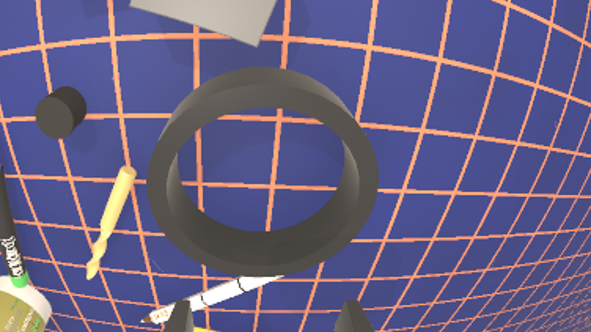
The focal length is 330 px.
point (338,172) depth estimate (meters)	0.154
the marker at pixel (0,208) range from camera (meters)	0.126
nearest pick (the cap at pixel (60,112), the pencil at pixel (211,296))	cap
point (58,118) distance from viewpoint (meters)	0.107
